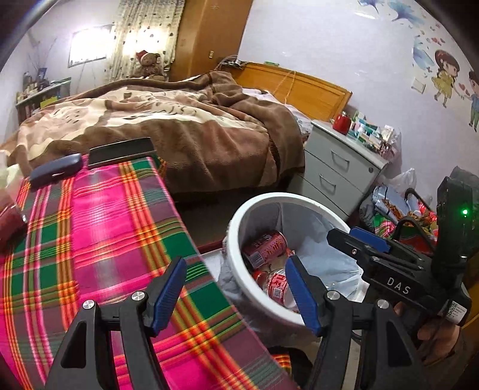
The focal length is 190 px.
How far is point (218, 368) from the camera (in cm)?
12.4
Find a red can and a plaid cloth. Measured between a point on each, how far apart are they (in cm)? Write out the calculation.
Red can: pixel (270, 245), depth ≈ 33.1 cm
Plaid cloth: pixel (107, 229), depth ≈ 20.2 cm
Difference across the image ≈ 23.7 cm
Depth difference = 33.1 - 20.2 = 12.9 cm
Distance = sqrt(difference across the image^2 + depth difference^2) = sqrt(23.7^2 + 12.9^2) = 27.0 cm
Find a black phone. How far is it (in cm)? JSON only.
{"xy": [123, 151], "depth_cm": 32.4}
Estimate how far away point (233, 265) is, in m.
0.206
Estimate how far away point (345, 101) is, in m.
0.846
